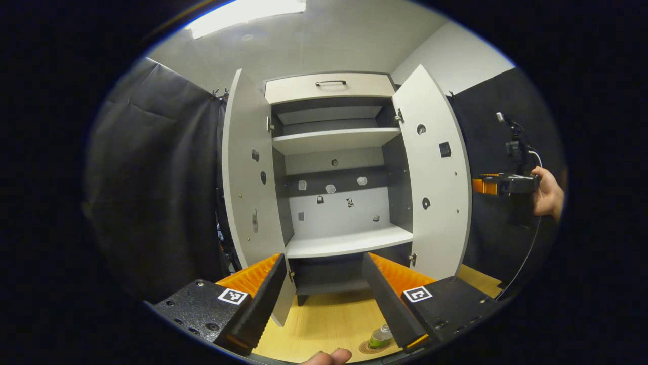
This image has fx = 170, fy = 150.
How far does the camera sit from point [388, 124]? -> Relative to the camera, point [388, 124] sits at a depth of 60.5 centimetres.
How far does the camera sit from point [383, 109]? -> Relative to the camera, point [383, 109] sits at a depth of 61.6 centimetres.
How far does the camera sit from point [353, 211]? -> Relative to the camera, point [353, 211] sits at a depth of 75.0 centimetres.
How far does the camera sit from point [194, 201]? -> Relative to the camera, point [194, 201] sits at a depth of 60.4 centimetres.
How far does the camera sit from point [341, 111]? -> Relative to the camera, point [341, 111] sits at a depth of 65.4 centimetres.
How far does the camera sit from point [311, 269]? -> Relative to the camera, point [311, 269] sits at a depth of 67.7 centimetres.
